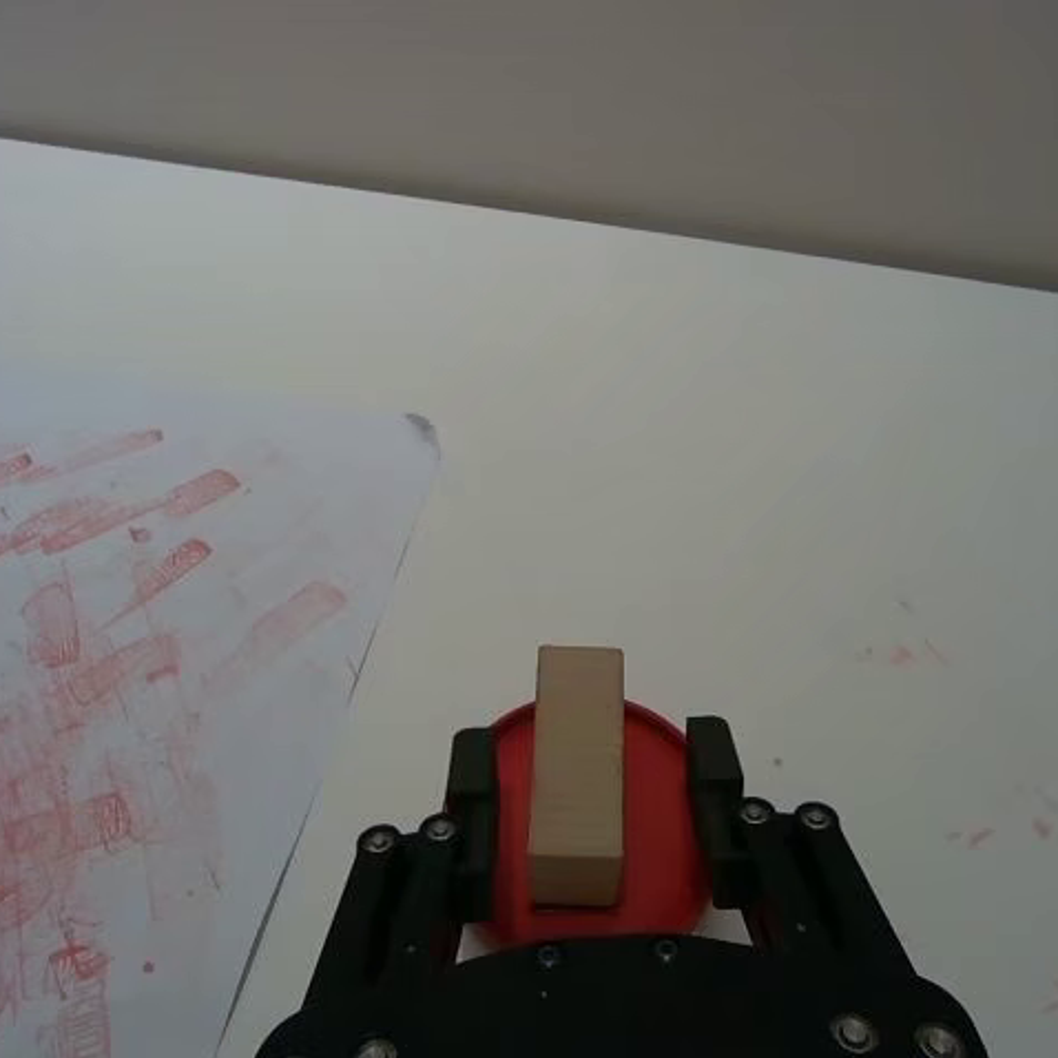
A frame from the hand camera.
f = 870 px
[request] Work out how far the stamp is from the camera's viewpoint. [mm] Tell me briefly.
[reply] 158 millimetres from the camera.
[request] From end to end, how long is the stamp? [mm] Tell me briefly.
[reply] About 47 millimetres, I think.
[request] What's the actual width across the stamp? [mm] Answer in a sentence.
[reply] It measures about 16 millimetres.
